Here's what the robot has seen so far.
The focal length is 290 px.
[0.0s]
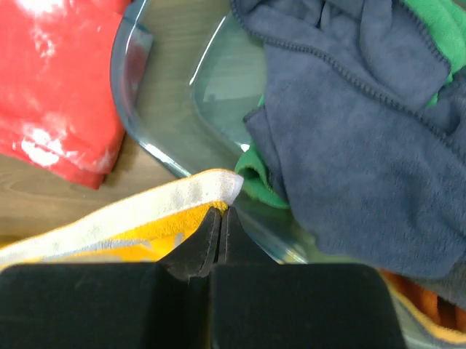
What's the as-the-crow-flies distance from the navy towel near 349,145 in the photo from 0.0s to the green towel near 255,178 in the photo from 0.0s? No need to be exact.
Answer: Around 8 cm.
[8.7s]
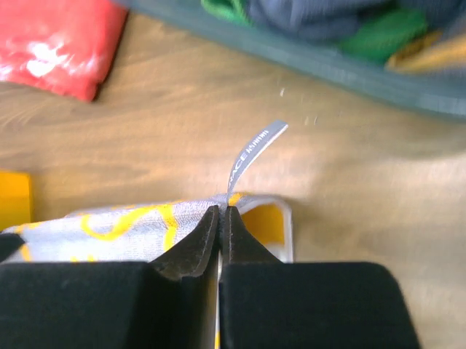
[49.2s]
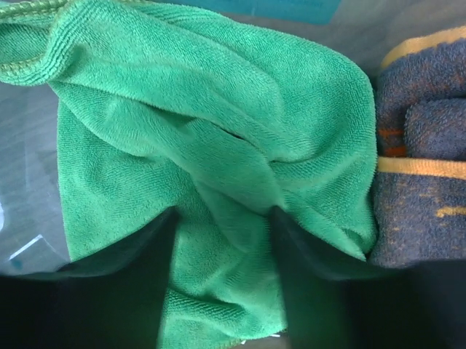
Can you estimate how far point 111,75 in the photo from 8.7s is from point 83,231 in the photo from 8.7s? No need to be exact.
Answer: Around 20 cm.
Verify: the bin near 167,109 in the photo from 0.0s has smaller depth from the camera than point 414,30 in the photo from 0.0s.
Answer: No.
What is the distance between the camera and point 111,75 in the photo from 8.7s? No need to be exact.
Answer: Around 33 cm.
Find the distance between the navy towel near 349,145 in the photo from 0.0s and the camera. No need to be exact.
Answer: Around 20 cm.
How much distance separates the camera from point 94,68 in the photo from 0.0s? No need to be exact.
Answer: Around 28 cm.
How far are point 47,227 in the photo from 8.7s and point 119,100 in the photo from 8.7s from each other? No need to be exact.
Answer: Around 15 cm.
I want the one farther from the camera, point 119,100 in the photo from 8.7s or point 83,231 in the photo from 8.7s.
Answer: Point 119,100 in the photo from 8.7s.
